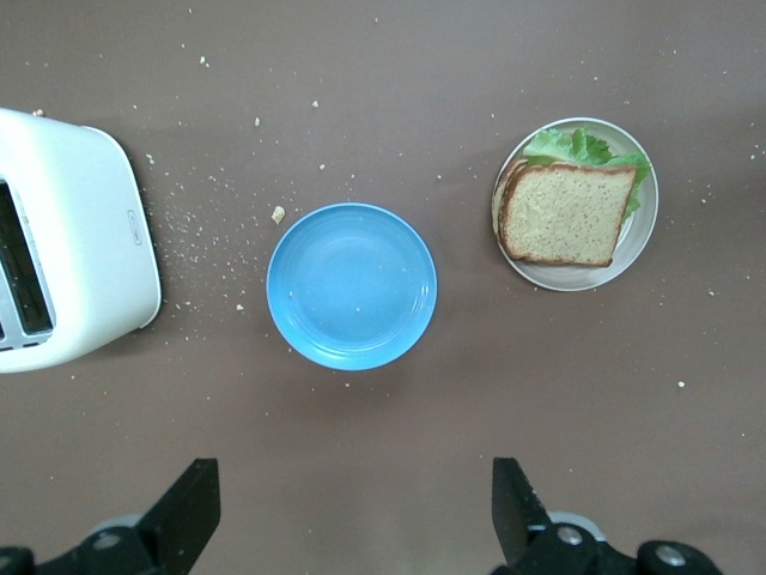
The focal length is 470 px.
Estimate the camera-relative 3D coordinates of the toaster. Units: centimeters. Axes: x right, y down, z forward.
-26.5, -2.5, 39.5

